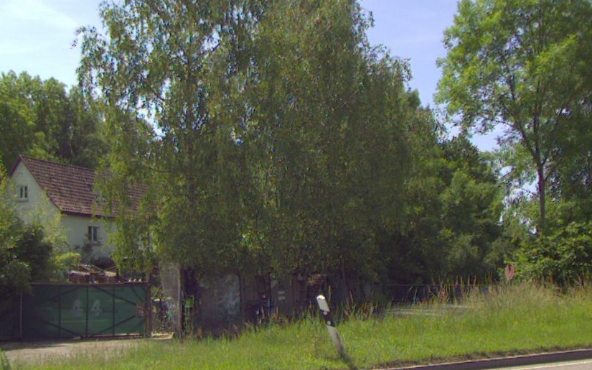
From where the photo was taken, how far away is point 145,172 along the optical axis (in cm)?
2121

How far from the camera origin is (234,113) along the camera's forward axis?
19.5 m

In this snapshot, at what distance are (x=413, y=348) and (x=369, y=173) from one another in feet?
37.5

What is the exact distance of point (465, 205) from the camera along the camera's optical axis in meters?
55.8

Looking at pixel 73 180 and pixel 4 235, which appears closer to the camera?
pixel 4 235

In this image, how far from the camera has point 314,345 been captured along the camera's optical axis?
10.7 metres

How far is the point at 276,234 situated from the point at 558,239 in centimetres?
1005

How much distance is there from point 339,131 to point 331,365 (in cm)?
1731

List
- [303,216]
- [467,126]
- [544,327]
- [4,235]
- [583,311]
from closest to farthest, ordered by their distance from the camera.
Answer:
[544,327]
[583,311]
[4,235]
[303,216]
[467,126]

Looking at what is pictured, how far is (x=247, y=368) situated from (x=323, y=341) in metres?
1.97

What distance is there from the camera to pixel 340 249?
93.2 feet

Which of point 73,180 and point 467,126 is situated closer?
point 467,126

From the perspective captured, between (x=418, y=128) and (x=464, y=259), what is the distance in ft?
114

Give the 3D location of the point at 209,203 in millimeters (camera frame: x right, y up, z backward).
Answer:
(-2440, -499, -19738)

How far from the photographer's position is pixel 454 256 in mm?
54158

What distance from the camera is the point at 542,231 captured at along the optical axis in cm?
2664

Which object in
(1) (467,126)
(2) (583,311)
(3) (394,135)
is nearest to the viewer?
(2) (583,311)

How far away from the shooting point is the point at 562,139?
27230 mm

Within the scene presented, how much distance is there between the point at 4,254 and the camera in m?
19.9

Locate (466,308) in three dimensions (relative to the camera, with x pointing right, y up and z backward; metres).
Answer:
(3.64, -2.59, -15.64)

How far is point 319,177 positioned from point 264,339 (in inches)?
431

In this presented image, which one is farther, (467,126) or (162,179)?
(467,126)

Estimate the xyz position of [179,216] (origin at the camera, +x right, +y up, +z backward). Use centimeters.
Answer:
(-341, -87, -2034)
